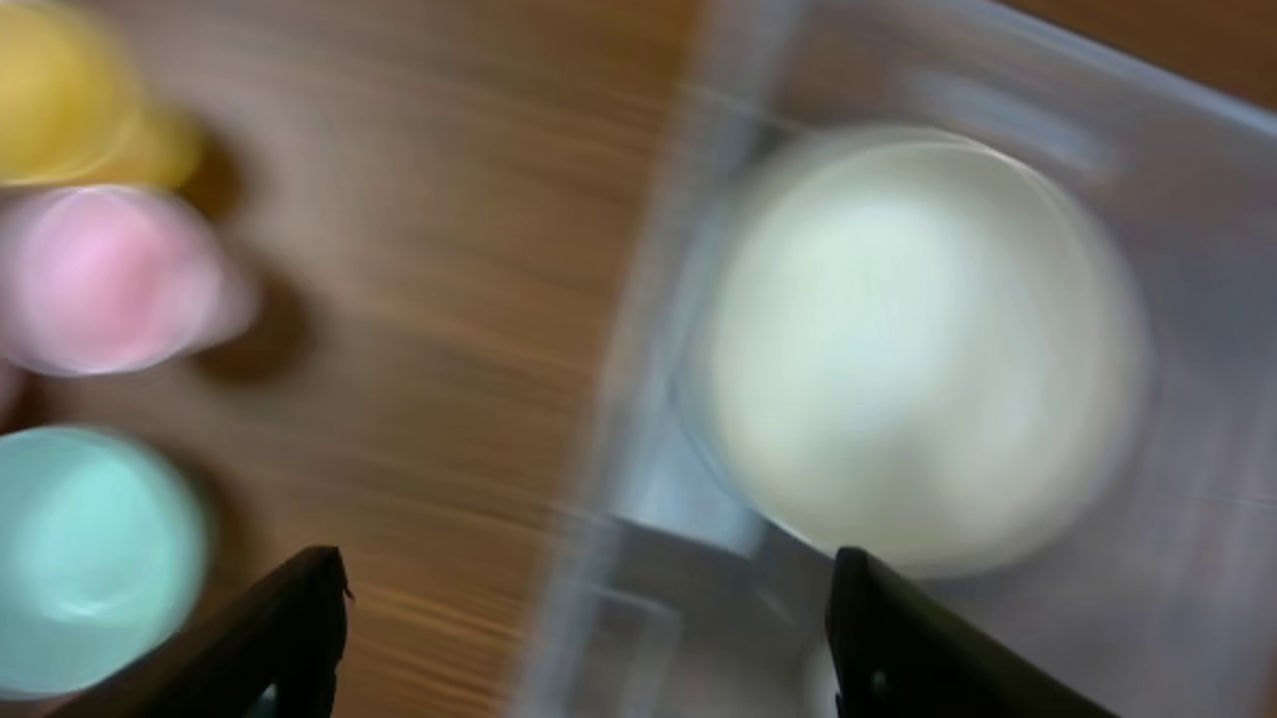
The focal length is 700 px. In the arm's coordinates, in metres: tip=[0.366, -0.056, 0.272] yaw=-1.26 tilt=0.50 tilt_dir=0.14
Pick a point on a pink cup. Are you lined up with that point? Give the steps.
Pink cup: at (112, 290)
Going straight down, the gripper lands at: (538, 413)
Error right in the picture ~ -0.202 m
Error up in the picture ~ 0.060 m
Picture right, in the arm's axes = (cos(yaw), sin(yaw)) = (cos(-1.26), sin(-1.26)) = (0.306, -0.952)
Picture up, in the arm's axes = (-sin(yaw), cos(yaw)) = (0.952, 0.306)
Move = error right * picture right + error up * picture up = -0.202 * (0.306, -0.952) + 0.060 * (0.952, 0.306) = (-0.005, 0.211) m
Goal = tip + move = (0.366, -0.056) + (-0.005, 0.211) = (0.361, 0.155) m
Length of the move = sqrt((-0.005)**2 + 0.211**2) = 0.211 m
Lined up (within 0.02 m)? 0.211 >= 0.02, so no
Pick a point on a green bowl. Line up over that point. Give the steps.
Green bowl: at (61, 549)
Going straight down, the gripper lands at: (538, 413)
Error right in the picture ~ -0.244 m
Error up in the picture ~ -0.072 m
Picture right, in the arm's axes = (cos(yaw), sin(yaw)) = (cos(-1.26), sin(-1.26)) = (0.306, -0.952)
Picture up, in the arm's axes = (-sin(yaw), cos(yaw)) = (0.952, 0.306)
Move = error right * picture right + error up * picture up = -0.244 * (0.306, -0.952) + (-0.072) * (0.952, 0.306) = (-0.143, 0.210) m
Goal = tip + move = (0.366, -0.056) + (-0.143, 0.210) = (0.223, 0.154) m
Length of the move = sqrt((-0.143)**2 + 0.210**2) = 0.254 m
Lined up before the move (within 0.02 m)? 0.254 >= 0.02, so no
